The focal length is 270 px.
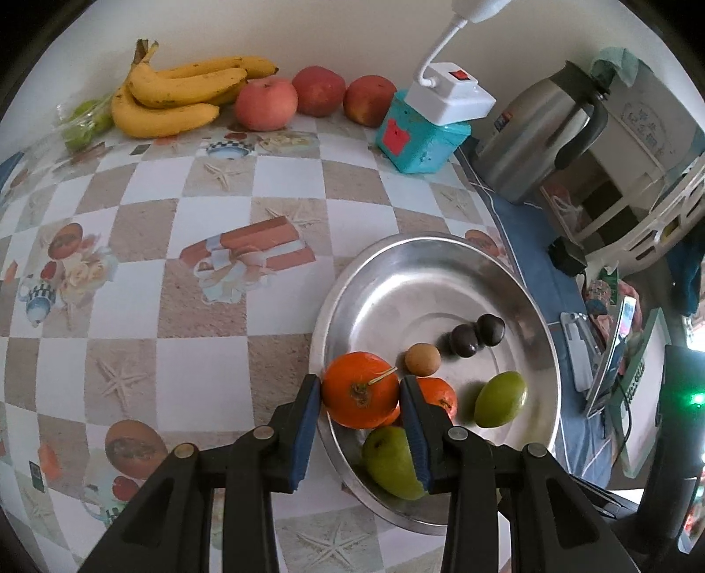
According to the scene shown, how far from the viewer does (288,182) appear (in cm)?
22.6

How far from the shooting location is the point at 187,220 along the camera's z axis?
18.1 cm

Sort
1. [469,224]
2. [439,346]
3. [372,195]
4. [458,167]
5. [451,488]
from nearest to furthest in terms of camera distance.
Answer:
[451,488], [439,346], [372,195], [469,224], [458,167]

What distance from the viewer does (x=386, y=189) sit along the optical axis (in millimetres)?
265

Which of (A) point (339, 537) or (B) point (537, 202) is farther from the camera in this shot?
(B) point (537, 202)

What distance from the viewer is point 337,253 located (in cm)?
21.4

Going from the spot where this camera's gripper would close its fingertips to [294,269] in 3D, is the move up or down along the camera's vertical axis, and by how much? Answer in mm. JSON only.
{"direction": "up", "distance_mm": 65}

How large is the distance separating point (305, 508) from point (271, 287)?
0.153 m

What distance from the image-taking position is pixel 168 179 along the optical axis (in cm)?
18.6

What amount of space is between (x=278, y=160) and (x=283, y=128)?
72 mm

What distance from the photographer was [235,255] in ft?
0.608

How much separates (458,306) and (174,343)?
0.231 m

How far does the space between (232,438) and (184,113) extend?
12.59 inches

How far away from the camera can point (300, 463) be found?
0.075 m

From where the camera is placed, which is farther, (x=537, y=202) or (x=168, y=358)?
(x=537, y=202)

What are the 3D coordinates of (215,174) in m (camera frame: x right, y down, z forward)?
(-0.133, -0.127, 0.205)

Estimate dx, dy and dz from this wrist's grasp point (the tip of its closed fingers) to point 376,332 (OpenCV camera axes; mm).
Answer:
(14, -19, 68)

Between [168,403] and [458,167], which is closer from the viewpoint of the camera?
[168,403]

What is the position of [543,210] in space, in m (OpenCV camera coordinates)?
(0.365, -0.196, 0.415)

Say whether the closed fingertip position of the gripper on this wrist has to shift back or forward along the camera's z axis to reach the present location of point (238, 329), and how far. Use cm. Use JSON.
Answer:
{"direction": "forward", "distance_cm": 3.8}

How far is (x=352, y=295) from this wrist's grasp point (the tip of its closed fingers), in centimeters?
6.9

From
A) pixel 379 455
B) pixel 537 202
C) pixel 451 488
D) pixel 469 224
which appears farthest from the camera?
pixel 537 202

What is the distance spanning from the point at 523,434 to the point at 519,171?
37.1 cm

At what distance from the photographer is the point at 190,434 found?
13.2 centimetres

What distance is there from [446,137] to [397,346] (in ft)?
0.747

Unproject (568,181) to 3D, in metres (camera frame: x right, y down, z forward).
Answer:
(0.483, -0.295, 0.425)

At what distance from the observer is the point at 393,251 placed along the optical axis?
197 mm
